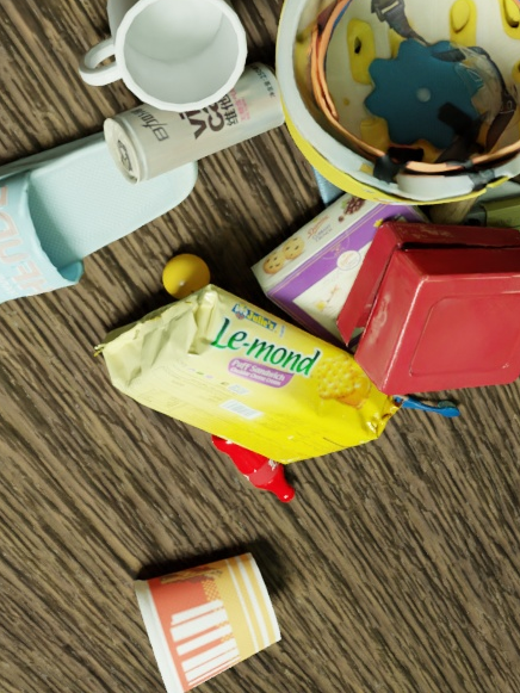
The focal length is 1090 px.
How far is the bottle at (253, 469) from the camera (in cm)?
107.7
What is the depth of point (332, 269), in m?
0.947
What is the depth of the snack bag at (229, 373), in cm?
96.2
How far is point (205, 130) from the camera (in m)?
0.810
